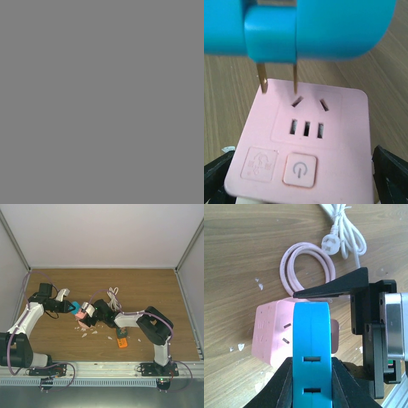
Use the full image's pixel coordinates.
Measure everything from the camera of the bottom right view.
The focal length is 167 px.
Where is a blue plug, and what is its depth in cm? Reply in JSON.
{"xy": [311, 344], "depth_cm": 7.0}
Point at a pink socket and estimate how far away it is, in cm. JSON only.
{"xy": [271, 331], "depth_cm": 14.8}
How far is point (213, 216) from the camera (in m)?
0.206
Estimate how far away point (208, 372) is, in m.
0.187
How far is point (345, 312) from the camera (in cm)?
32.6
